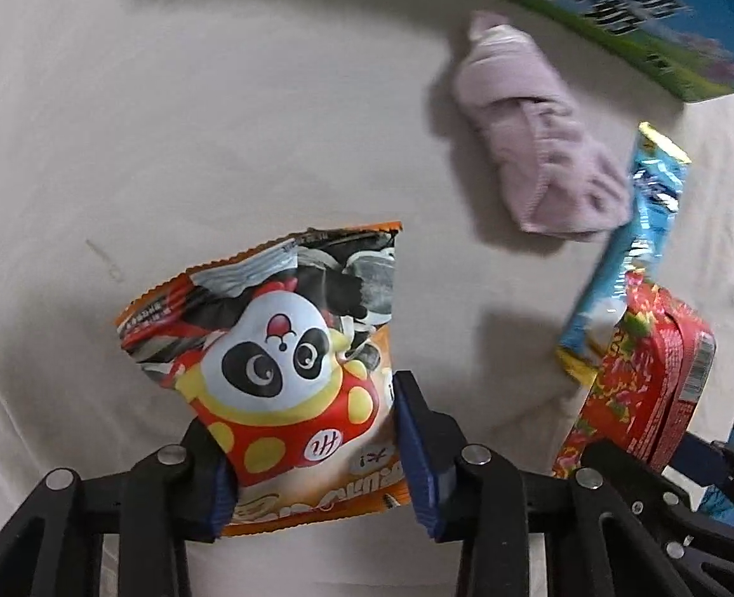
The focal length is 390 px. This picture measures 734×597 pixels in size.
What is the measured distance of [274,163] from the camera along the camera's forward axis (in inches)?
6.24

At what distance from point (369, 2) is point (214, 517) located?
218mm

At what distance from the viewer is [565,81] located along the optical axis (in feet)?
0.608

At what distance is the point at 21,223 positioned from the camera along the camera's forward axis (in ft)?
0.434

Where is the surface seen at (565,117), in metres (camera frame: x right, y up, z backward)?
(0.096, 0.082, -0.153)

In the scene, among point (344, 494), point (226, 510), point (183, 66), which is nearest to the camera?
point (226, 510)

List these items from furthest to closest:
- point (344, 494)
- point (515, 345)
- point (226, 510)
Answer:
point (515, 345), point (344, 494), point (226, 510)

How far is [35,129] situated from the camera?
129 millimetres

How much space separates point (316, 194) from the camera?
0.163m

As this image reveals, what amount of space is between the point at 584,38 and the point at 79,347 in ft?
1.128

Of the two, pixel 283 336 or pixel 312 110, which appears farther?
pixel 312 110

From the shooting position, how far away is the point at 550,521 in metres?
0.067

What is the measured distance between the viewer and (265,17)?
0.150 meters

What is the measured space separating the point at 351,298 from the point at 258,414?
34mm

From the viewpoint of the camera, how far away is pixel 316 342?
0.087 meters

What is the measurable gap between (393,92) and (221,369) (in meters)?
0.149

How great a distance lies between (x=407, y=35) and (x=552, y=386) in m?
0.200

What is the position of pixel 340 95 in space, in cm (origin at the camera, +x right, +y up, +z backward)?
(-1.0, 9.2, -16.2)

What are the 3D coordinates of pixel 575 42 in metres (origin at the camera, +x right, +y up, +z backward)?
(0.140, 0.158, -0.185)

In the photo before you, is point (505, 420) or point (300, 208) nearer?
point (300, 208)

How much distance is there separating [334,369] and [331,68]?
141 millimetres

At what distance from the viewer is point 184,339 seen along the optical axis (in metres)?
0.079
